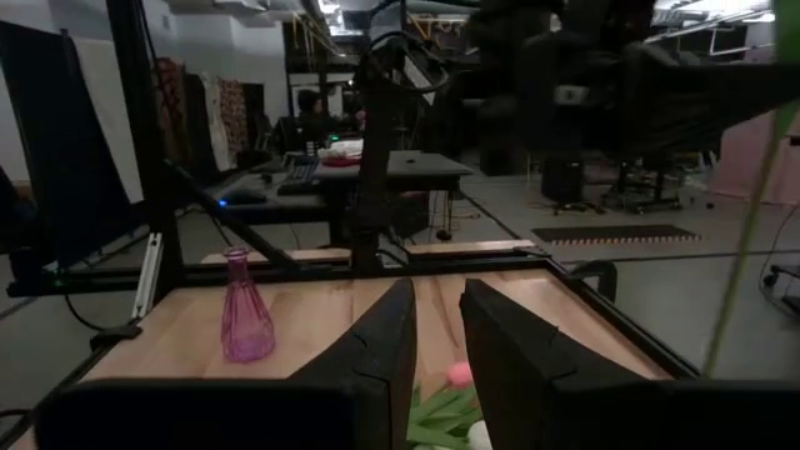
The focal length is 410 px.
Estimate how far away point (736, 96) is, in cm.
20.3
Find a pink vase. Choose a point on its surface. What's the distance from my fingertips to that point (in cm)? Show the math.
Where the fingertips would meet: at (442, 295), depth ≈ 10.9 cm
Pink vase: at (245, 321), depth ≈ 52.6 cm
Forward = object depth − fingertip depth = 52.6 − 10.9 = 41.7 cm
Right of the fingertips ≈ -21.6 cm
Down from the fingertips ≈ 10.6 cm
Total distance = √(forward² + right² + down²) = √(41.7² + (-21.6)² + 10.6²) = 48.1 cm
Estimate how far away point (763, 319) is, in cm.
214.8
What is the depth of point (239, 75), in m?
5.002
